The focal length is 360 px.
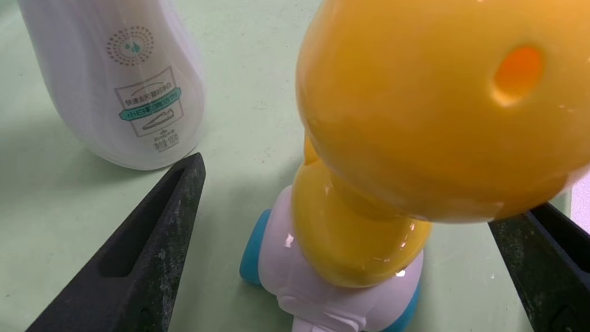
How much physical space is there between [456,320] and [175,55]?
5.22 inches

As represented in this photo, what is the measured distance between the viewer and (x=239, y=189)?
0.145 meters

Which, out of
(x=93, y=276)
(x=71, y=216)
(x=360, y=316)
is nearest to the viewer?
(x=93, y=276)

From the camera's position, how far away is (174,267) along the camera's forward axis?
94 millimetres

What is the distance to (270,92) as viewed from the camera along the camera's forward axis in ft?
0.558

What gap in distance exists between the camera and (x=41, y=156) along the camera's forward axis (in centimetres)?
14.2

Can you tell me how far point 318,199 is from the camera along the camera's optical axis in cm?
9.2

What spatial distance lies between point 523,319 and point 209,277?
12.0cm

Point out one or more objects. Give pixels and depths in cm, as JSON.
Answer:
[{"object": "duck toy", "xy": [400, 160], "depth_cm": 4.9}]

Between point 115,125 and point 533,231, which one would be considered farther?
point 115,125

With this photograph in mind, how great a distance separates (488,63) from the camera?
0.042 metres

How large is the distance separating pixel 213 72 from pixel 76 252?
0.311 feet

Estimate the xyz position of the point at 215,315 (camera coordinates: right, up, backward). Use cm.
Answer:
(-2.7, -5.1, -12.1)

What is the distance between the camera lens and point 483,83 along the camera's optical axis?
1.68 inches

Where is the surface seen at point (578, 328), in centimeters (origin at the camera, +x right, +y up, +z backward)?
(5.9, -3.4, -7.0)

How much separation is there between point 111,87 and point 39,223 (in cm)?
6.5

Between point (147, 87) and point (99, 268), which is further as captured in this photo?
point (147, 87)

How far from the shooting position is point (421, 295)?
13.2 centimetres
